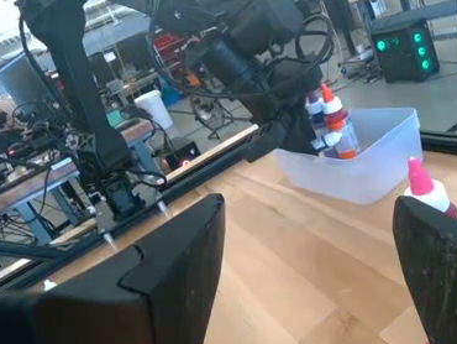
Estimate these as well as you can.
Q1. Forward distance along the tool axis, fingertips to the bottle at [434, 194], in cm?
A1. 14.3

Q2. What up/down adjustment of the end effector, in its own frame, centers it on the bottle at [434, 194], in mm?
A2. down: 65

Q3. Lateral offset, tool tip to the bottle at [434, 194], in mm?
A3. right: 97

